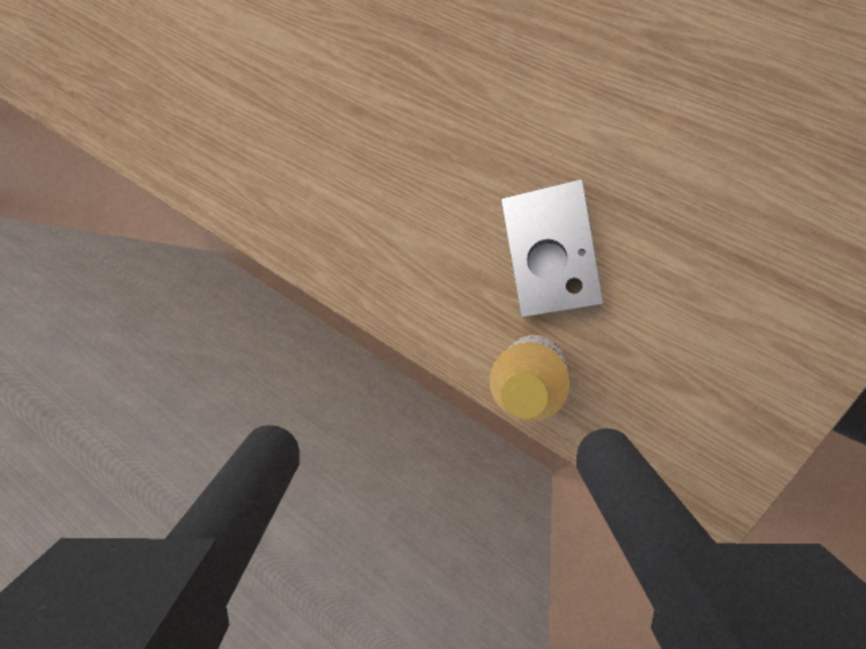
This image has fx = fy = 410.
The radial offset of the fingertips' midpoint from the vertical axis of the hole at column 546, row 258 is 8 cm.
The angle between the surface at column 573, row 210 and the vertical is 90°.
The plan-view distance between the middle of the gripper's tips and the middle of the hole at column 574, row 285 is 7 cm.
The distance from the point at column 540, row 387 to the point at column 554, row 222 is 18 cm.
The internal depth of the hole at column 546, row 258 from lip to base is 3 cm.
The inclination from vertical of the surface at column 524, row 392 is 90°.
